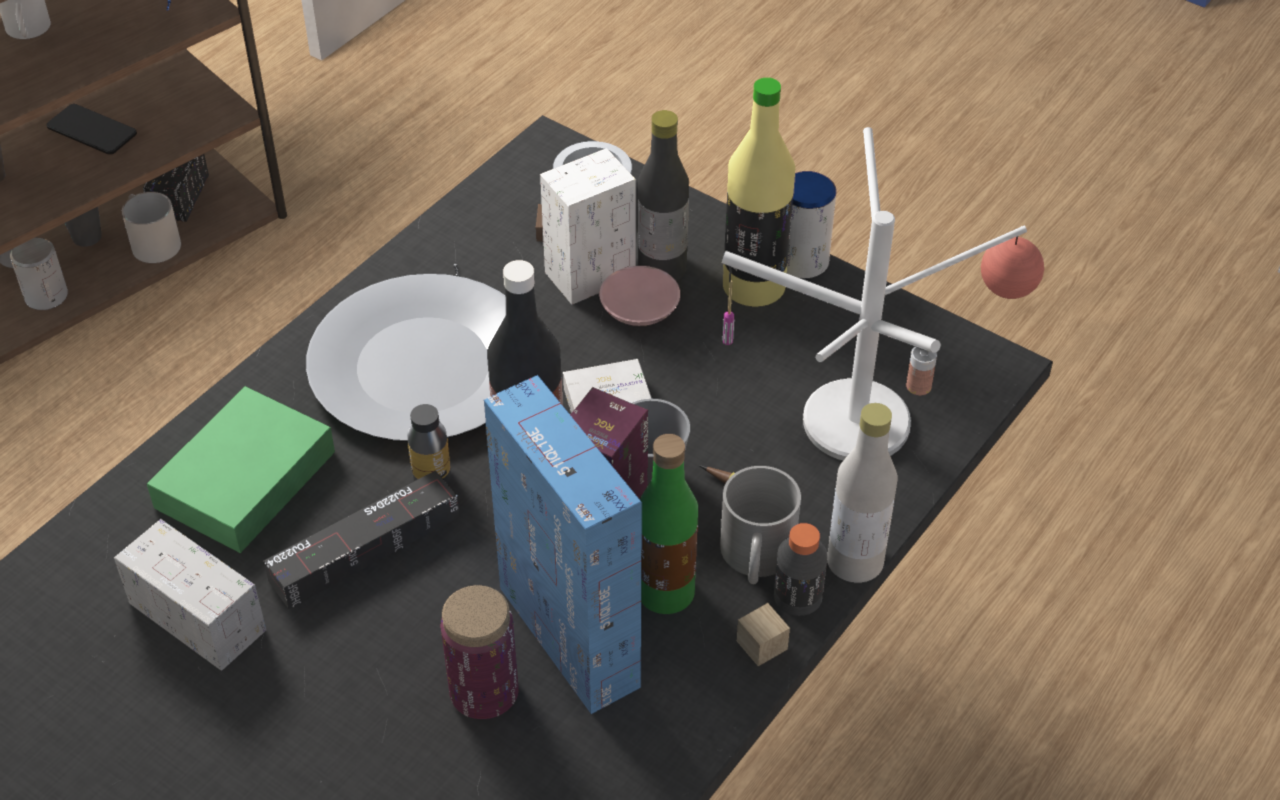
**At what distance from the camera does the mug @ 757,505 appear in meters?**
1.98m

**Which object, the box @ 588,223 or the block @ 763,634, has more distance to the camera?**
The box

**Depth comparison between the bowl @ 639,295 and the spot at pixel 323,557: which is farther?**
The bowl @ 639,295

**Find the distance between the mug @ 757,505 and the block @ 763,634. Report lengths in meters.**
0.18m

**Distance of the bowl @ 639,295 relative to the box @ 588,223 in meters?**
0.13m

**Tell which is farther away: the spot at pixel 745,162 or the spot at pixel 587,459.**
The spot at pixel 745,162

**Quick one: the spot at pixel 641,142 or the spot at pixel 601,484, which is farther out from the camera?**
The spot at pixel 641,142

